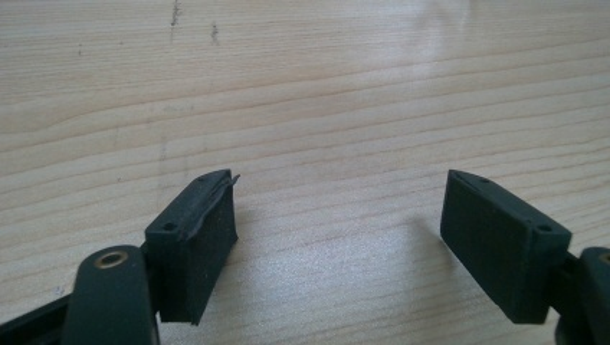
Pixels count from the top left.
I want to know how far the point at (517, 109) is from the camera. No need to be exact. Somewhere near 14 cm.
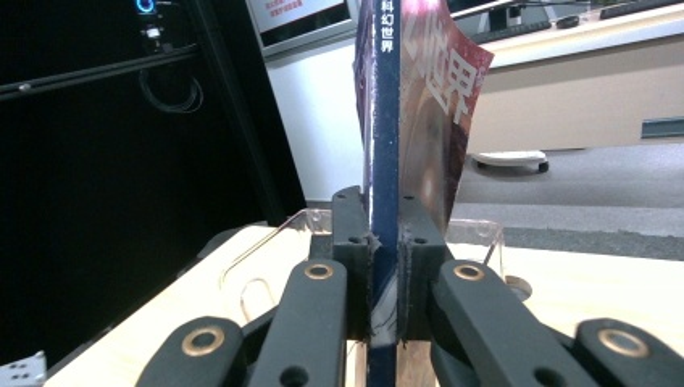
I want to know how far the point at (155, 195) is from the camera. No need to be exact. Somewhere near 151 cm.
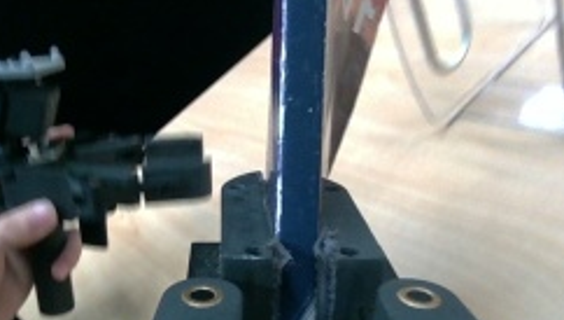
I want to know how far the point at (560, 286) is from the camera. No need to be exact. Somewhere near 23 cm.
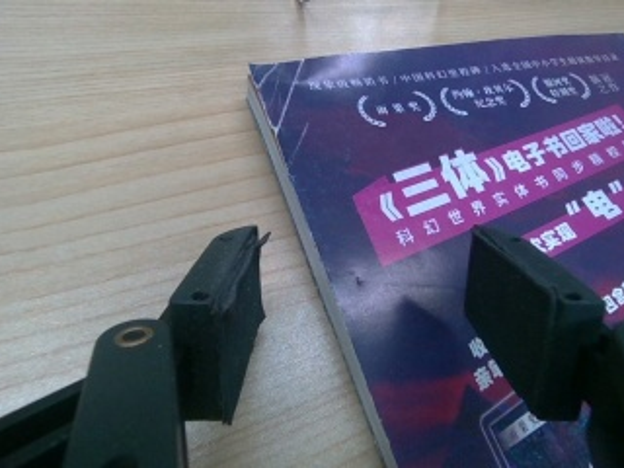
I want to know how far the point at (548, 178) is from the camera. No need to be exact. Somewhere near 14 cm.
